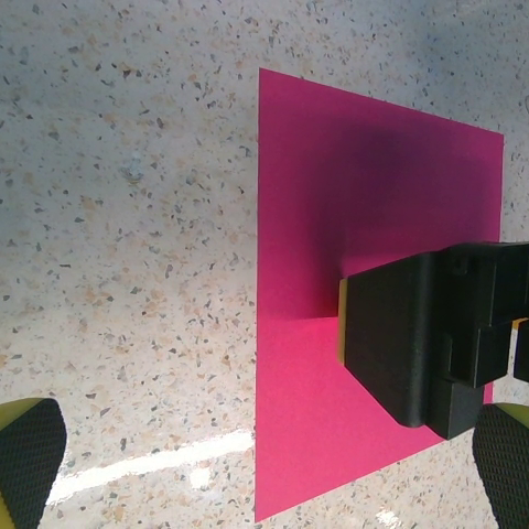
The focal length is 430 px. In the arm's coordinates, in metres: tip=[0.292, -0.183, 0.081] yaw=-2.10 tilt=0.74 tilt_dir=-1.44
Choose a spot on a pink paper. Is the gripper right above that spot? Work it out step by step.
Pink paper: pixel (370, 182)
Spot straight below the gripper: (149, 352)
Gap right in the image ≈ 0.111 m
Gap up in the image ≈ 0.070 m
Image right, in the arm's axes = (cos(yaw), sin(yaw)) = (cos(-2.10), sin(-2.10)) = (-0.505, -0.863)
Image up, in the arm's axes = (-sin(yaw), cos(yaw)) = (0.863, -0.505)
Move = gap right × image right + gap up × image up = 0.111 × (-0.505, -0.863) + 0.070 × (0.863, -0.505) = (0.004, -0.131) m
New position = tip + move = (0.292, -0.183) + (0.004, -0.131) = (0.296, -0.314) m
Length of the move = √(0.004² + (-0.131)²) = 0.131 m
Lined up (within 0.02 m)? 0.131 ≥ 0.02, so no
